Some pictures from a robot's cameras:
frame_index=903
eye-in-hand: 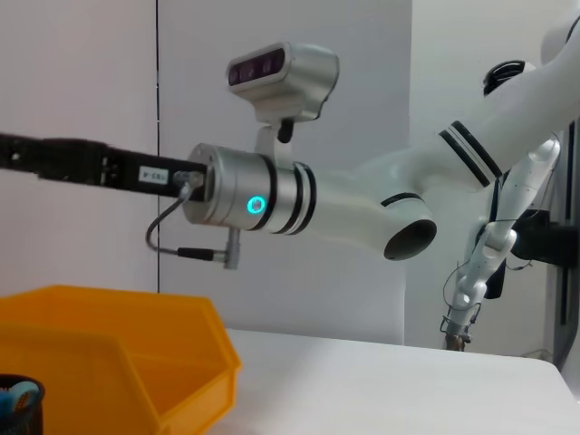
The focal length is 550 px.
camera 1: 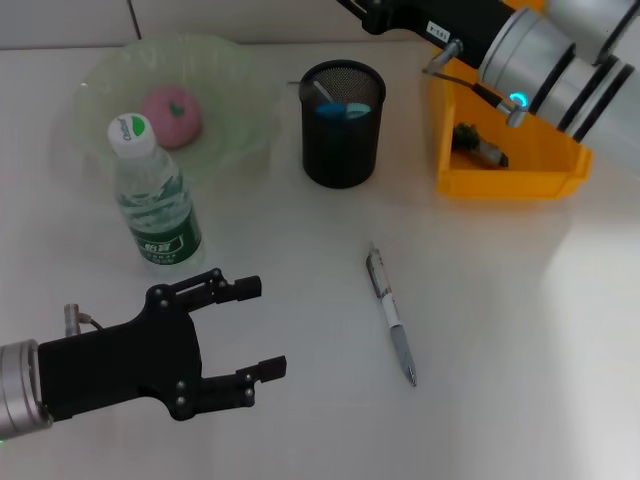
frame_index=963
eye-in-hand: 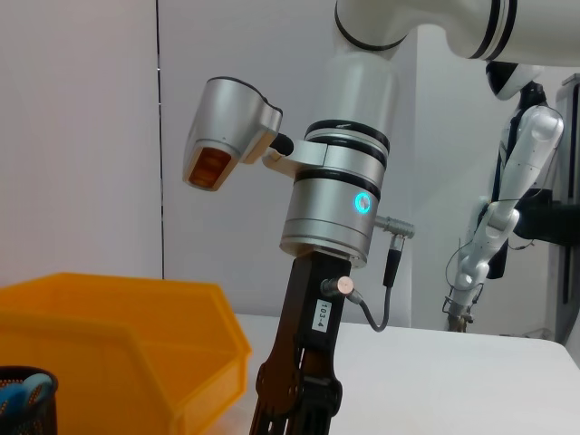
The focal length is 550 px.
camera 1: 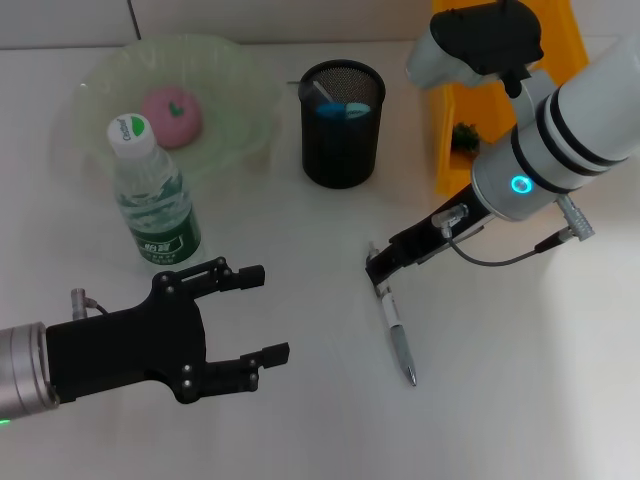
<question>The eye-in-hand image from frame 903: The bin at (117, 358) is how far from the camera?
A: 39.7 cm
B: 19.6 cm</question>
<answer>A: 39.7 cm</answer>
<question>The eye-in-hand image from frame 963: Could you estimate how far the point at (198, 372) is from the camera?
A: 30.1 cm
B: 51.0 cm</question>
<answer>B: 51.0 cm</answer>
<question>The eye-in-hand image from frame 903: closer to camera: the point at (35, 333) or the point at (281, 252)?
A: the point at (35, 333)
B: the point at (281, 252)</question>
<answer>A: the point at (35, 333)</answer>
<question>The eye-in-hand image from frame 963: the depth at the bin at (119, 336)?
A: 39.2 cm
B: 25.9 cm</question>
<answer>A: 39.2 cm</answer>
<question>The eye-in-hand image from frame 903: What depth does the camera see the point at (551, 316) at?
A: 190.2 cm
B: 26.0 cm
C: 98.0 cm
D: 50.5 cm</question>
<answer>A: 190.2 cm</answer>
